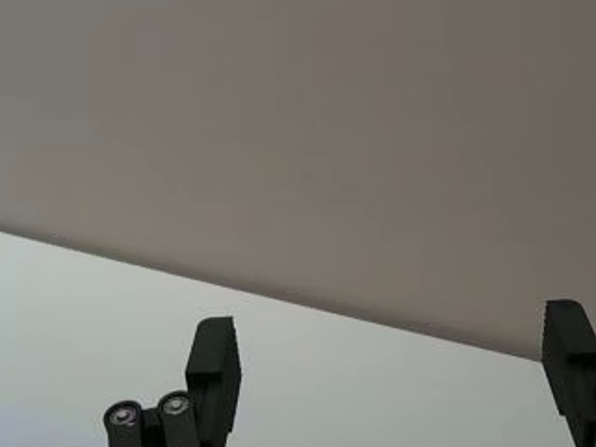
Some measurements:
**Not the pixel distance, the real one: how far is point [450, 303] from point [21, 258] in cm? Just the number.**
32.0

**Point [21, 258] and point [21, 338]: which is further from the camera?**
point [21, 258]

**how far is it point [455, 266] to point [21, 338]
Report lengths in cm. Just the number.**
27.7

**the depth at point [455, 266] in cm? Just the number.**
45.1

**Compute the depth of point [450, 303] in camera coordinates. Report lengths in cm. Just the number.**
46.8

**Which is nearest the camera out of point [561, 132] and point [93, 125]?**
point [561, 132]

